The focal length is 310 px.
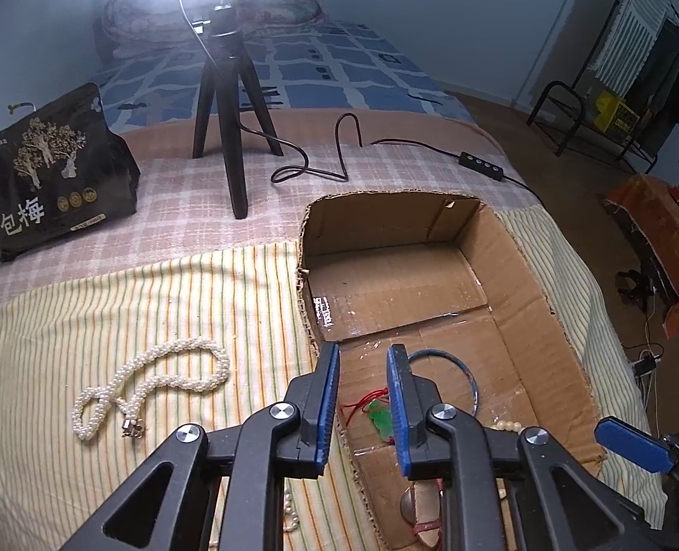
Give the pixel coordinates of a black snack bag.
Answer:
[45,179]

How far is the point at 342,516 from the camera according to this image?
0.157m

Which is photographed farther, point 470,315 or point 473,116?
point 473,116

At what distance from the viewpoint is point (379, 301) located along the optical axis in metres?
0.244

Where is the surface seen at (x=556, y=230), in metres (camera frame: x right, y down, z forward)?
(0.294, -0.062, 0.341)

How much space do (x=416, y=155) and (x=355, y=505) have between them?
0.401m

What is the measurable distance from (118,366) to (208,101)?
0.267 m

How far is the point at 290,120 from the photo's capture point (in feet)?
1.306

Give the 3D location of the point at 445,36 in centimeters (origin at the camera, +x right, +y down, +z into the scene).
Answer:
(54.7, -129.9, 121.9)

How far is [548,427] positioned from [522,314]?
0.337ft

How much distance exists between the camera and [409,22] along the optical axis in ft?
3.765

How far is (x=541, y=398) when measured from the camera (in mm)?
201

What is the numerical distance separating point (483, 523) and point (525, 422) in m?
0.216

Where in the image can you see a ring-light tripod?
(230, 109)

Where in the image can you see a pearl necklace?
(160,384)

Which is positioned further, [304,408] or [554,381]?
[554,381]

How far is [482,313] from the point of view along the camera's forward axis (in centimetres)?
25.5

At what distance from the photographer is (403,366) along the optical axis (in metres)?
0.101

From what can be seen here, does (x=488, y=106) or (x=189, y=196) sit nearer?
(x=189, y=196)

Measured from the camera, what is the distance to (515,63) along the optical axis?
134.4 cm
